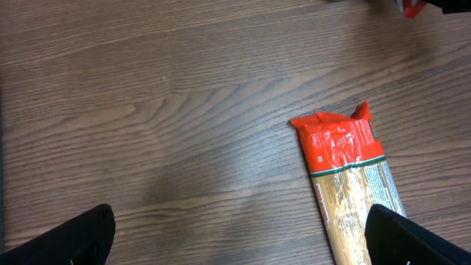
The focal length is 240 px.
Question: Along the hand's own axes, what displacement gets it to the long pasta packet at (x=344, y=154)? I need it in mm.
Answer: Move 115 mm right, 59 mm down and 146 mm forward.

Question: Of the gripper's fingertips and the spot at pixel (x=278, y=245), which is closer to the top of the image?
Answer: The gripper's fingertips are nearer the top of the image than the spot at pixel (x=278, y=245).

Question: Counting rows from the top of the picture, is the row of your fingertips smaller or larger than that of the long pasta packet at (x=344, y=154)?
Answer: The row number is larger for the fingertips.

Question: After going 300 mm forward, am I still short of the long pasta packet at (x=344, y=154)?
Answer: No

